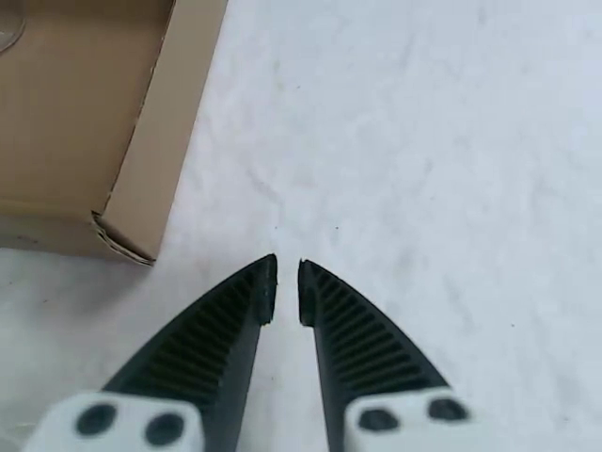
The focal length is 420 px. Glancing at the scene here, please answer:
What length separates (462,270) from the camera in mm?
191

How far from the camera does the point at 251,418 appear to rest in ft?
0.554

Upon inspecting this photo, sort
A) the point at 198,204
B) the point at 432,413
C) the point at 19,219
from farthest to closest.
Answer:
the point at 198,204 → the point at 19,219 → the point at 432,413

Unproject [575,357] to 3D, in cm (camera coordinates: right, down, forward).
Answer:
(10.8, 5.4, 17.4)

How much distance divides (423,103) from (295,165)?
0.079m

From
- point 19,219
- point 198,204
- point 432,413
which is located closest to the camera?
point 432,413

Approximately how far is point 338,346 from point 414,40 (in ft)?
0.690

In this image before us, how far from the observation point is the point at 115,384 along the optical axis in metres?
0.083

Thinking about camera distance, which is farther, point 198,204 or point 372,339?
point 198,204

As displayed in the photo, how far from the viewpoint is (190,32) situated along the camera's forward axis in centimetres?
20.0

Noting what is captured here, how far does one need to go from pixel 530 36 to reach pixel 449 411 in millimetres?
246

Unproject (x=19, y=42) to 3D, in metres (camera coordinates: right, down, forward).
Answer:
(-0.170, -0.107, 0.245)

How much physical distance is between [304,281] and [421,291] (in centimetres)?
7.9

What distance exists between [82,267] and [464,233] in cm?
17.9

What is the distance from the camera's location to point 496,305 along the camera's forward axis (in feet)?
0.605

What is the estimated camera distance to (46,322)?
0.187m

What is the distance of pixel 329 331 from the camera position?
10.6 centimetres

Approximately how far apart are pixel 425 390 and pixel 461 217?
134 millimetres

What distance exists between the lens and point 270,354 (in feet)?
0.586

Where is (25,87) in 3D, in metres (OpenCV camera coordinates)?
(-0.159, -0.077, 0.235)

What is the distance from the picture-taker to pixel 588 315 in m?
0.181

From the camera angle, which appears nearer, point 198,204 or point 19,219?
point 19,219
